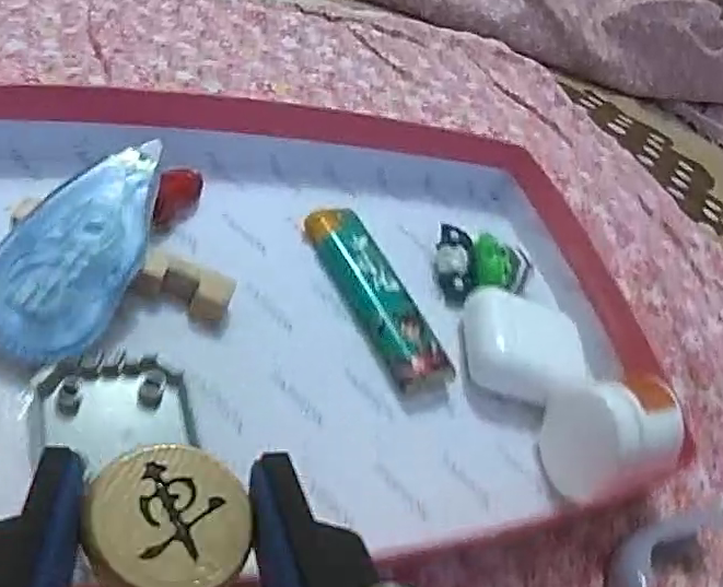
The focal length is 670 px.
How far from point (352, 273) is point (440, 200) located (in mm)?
93

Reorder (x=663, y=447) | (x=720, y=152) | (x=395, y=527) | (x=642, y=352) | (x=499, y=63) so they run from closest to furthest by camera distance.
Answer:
(x=395, y=527)
(x=663, y=447)
(x=642, y=352)
(x=499, y=63)
(x=720, y=152)

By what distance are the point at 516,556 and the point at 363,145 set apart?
0.586 feet

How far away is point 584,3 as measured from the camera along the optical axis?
748 millimetres

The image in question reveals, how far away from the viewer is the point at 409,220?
0.975 ft

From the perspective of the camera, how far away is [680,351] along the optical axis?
314mm

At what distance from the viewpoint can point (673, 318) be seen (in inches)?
12.74

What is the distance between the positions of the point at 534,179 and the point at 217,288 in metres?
0.180

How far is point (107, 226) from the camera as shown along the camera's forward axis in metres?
0.190

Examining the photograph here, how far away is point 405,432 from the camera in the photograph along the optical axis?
220mm

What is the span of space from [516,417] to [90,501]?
18.0 cm

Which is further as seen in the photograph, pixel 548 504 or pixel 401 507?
pixel 548 504

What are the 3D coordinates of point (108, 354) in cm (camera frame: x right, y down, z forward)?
(-7.4, 1.8, 18.7)

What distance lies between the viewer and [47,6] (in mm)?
357

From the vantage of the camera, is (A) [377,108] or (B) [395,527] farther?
(A) [377,108]

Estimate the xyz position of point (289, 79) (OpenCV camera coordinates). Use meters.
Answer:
(-0.038, -0.124, 0.376)

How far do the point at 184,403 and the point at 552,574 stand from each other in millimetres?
139

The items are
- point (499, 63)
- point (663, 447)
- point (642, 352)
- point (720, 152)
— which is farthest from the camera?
point (720, 152)

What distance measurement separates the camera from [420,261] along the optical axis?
0.922ft

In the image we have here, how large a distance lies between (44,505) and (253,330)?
0.131 m

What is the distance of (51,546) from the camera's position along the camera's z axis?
0.273 feet

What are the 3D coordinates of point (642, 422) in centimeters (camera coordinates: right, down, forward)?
(10.0, 4.2, 21.5)

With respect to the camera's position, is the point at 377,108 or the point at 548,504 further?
the point at 377,108
